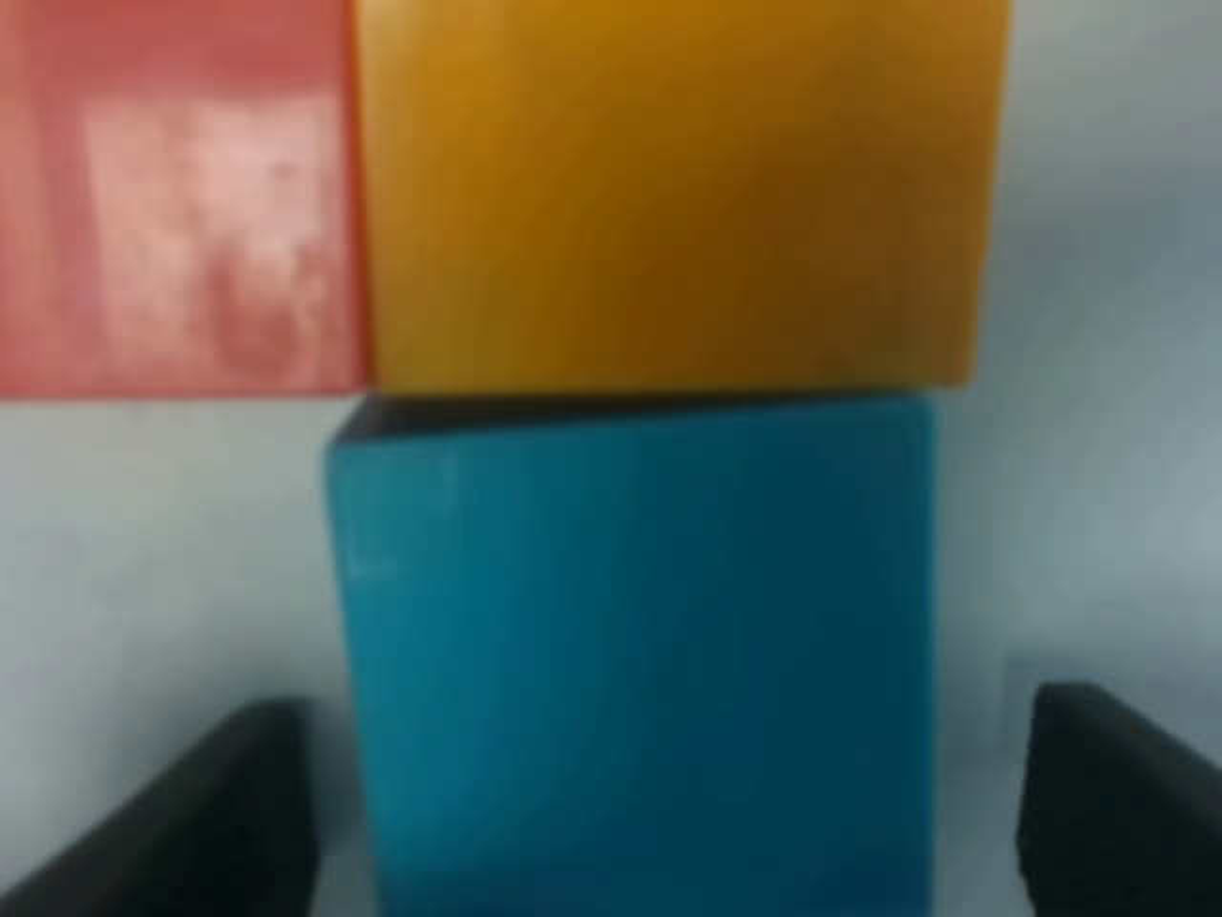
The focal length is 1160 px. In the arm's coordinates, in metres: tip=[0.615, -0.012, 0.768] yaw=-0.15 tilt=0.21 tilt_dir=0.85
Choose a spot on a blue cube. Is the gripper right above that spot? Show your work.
Blue cube: pixel (640, 650)
Spot straight below the gripper: (639, 749)
Offset right in the picture ~ -0.004 m
Offset up in the picture ~ 0.021 m
Picture right, in the arm's axes = (cos(yaw), sin(yaw)) = (cos(-0.15), sin(-0.15)) = (0.989, -0.149)
Picture up, in the arm's axes = (-sin(yaw), cos(yaw)) = (0.149, 0.989)
Move = offset right * picture right + offset up * picture up = -0.004 * (0.989, -0.149) + 0.021 * (0.149, 0.989) = (-0.001, 0.021) m
New position = tip + move = (0.615, -0.012) + (-0.001, 0.021) = (0.614, 0.009) m
Length of the move = sqrt((-0.001)**2 + 0.021**2) = 0.021 m
Lined up (within 0.02 m)? 0.021 >= 0.02, so no
